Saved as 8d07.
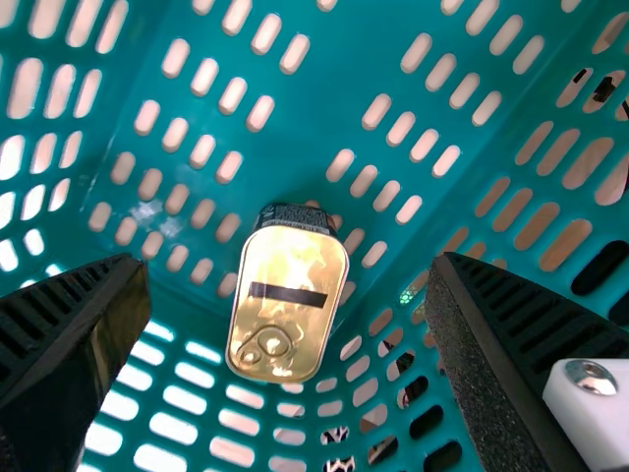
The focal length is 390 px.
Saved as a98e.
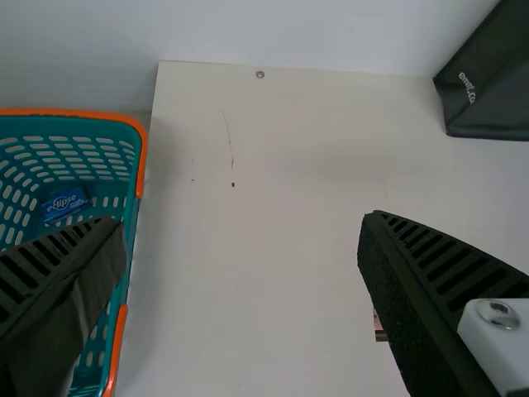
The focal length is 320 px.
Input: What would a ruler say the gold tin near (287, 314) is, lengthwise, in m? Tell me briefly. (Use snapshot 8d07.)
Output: Around 0.107 meters long.
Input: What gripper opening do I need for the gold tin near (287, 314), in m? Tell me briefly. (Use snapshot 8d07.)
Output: Best guess: 0.055 meters.
